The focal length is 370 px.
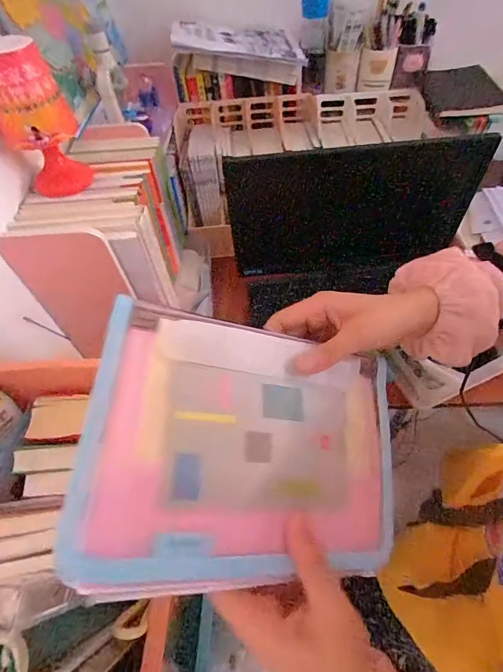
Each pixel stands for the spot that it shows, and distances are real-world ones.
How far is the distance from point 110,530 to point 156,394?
3.02 inches

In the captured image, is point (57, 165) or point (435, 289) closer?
point (435, 289)

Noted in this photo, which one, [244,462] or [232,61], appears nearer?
[244,462]

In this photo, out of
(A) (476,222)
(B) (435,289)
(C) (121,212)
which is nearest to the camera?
(B) (435,289)

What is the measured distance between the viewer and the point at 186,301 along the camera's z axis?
755 mm

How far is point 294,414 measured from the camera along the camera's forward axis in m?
0.278

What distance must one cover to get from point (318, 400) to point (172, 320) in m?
0.126

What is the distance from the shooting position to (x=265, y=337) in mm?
293

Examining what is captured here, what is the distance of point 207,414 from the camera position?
0.249m

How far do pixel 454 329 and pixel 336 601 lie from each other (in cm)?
22.5

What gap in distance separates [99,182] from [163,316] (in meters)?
0.428

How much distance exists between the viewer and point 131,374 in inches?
10.07

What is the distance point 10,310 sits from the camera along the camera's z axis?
1.839 feet

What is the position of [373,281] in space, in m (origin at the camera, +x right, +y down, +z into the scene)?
(0.280, -0.125, 0.841)

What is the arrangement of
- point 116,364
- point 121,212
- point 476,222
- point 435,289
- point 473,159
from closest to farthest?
1. point 116,364
2. point 435,289
3. point 121,212
4. point 473,159
5. point 476,222

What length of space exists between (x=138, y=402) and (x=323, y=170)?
0.576 m

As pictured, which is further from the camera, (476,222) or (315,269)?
(476,222)

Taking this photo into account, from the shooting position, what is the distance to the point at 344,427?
299mm

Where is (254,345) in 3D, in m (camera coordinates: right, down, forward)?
(0.002, 0.007, 0.286)

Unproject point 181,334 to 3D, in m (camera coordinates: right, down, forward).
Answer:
(-0.050, -0.002, 0.267)

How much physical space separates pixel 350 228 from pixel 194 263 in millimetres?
350

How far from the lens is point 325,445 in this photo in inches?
11.14

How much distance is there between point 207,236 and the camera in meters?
0.906
